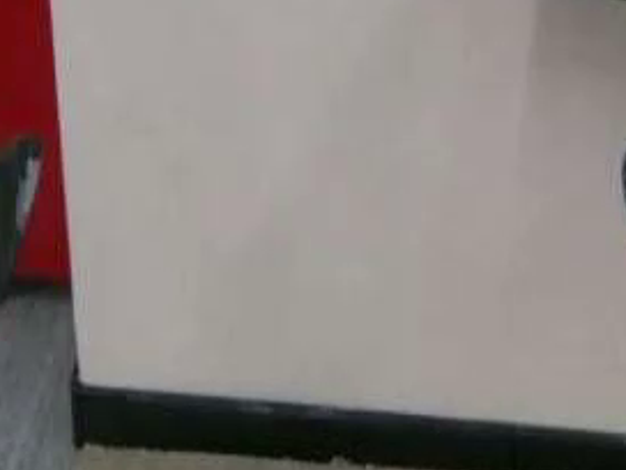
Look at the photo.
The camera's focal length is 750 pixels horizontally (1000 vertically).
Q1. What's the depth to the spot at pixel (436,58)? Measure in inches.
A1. Depth: 23.7 in.

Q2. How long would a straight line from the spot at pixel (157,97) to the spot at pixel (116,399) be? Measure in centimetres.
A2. About 25.1 cm, straight-line.

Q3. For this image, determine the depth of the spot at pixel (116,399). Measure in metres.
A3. I'd say 0.742 m.

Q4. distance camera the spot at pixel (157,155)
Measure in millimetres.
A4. The camera is 639 mm from the spot at pixel (157,155).

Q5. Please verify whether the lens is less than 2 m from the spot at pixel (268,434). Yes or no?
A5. yes

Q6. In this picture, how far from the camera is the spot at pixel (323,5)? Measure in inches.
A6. 23.0 in from the camera.

